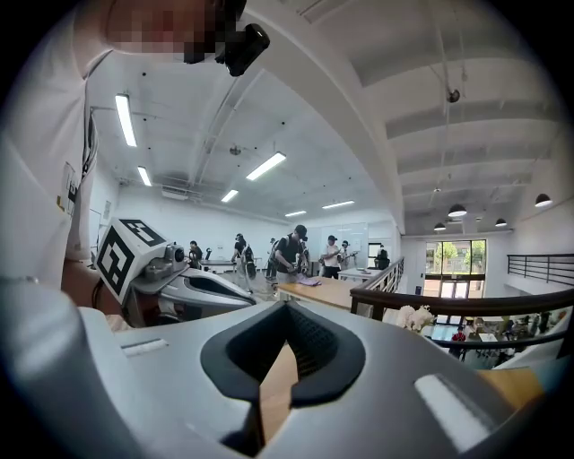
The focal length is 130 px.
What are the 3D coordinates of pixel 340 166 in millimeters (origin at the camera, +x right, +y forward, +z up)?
(1559, 3587, 1985)

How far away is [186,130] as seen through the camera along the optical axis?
80.34 inches

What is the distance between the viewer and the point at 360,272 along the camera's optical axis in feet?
8.977

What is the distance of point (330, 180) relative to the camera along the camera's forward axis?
4483 mm

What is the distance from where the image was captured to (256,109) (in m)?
1.933

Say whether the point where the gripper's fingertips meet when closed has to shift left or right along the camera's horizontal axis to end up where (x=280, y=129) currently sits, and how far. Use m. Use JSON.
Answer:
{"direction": "left", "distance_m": 0.134}

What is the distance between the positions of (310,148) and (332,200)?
3001 mm

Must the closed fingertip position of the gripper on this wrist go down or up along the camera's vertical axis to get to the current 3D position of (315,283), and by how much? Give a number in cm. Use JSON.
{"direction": "down", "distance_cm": 61.3}

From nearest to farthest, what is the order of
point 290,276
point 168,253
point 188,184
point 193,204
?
point 168,253 < point 290,276 < point 188,184 < point 193,204

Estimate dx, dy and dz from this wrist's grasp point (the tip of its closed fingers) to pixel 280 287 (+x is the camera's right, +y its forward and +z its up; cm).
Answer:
(-8.0, 159.5, -64.0)

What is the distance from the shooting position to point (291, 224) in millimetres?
6987

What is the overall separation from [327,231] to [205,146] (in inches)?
203.90

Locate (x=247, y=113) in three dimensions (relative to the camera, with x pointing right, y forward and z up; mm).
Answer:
(-731, 2004, 2268)

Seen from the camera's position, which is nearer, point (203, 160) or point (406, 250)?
point (203, 160)

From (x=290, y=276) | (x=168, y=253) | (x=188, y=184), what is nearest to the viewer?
(x=168, y=253)

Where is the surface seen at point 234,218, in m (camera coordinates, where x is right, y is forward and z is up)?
(-2.356, 5.862, 0.710)

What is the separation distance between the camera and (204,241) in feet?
16.334

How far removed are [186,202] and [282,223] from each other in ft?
14.968

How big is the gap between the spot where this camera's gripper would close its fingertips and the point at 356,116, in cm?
117.7

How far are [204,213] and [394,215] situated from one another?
655.2 cm

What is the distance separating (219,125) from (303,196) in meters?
4.653

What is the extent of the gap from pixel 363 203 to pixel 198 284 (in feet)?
19.221

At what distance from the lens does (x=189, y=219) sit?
4671 millimetres

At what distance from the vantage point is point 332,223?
567.1 cm

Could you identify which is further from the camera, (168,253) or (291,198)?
(291,198)

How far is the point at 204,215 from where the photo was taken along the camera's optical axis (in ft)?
16.551
